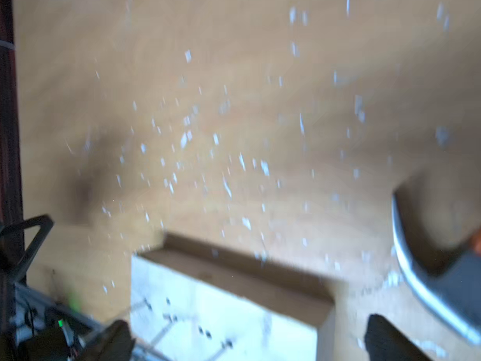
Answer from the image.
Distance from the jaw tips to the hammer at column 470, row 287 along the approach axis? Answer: 1.5 in along the approach axis.
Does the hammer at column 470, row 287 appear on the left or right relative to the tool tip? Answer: From what I can see, right.
